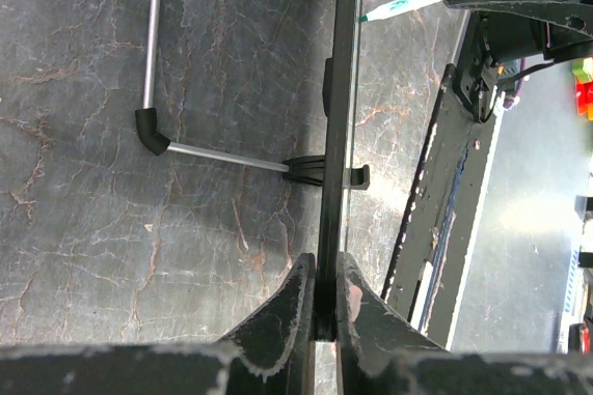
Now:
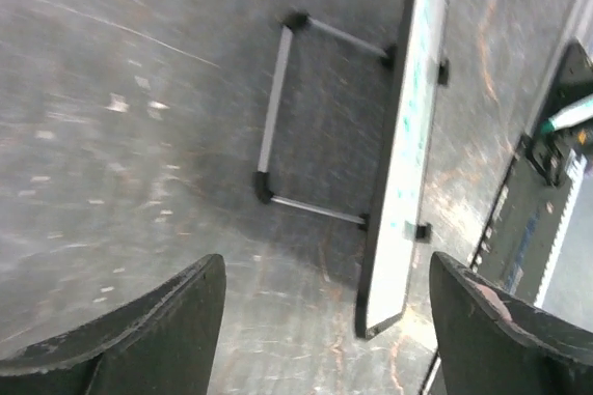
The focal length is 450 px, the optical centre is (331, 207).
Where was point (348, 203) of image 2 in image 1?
[265, 147]
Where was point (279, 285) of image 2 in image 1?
[183, 261]
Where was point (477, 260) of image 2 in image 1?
[411, 206]
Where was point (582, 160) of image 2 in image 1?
[501, 94]
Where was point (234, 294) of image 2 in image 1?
[119, 281]
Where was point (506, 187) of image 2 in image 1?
[435, 123]
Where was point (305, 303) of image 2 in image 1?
[221, 279]
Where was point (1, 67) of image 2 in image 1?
out of view
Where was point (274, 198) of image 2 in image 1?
[170, 146]
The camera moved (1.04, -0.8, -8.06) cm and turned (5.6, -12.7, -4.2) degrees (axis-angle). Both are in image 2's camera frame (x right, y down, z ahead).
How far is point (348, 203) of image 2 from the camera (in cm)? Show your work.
Same point in image 1: (265, 147)
Lens distortion: small
Without the rotation = (265, 147) rotated by (-5.6, 12.7, 4.2) degrees = (368, 191)
Disparity in x = 368 - 348 = 20 px
Pixels from centre = 368 - 331 = 37 px
Depth = (focal length × move right - pixels from centre × move ahead) / disparity = (450 × 1.04 - 37 × (-8.06)) / 20 = (468 - (-298.22)) / 20 = 766.22 / 20 = 38.3 cm
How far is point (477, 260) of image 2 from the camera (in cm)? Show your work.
Same point in image 1: (411, 206)
Lens distortion: small
Without the rotation = (411, 206) rotated by (-5.6, 12.7, 4.2) degrees = (519, 262)
Disparity in x = 519 - 477 = 42 px
Pixels from centre = 519 - 331 = 188 px
Depth = (focal length × move right - pixels from centre × move ahead) / disparity = (450 × 1.04 - 188 × (-8.06)) / 42 = (468 - (-1515.28)) / 42 = 1983.28 / 42 = 47.2 cm
